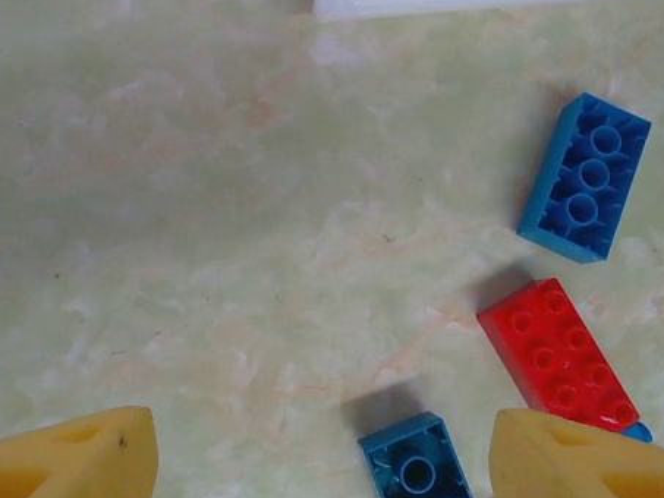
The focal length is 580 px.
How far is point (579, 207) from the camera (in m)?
0.238
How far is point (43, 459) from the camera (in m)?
0.072
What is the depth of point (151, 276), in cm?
23.6
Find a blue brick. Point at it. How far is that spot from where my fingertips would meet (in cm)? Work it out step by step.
Where the fingertips would meet: at (323, 400), depth ≈ 9.5 cm
Blue brick: at (412, 462), depth ≈ 21.6 cm
Ahead = object depth - fingertip depth = 21.6 - 9.5 = 12.1 cm
Right of the fingertips ≈ 3.5 cm
Down from the fingertips ≈ 6.1 cm
Total distance = √(ahead² + right² + down²) = √(12.1² + 3.5² + 6.1²) = 14.0 cm
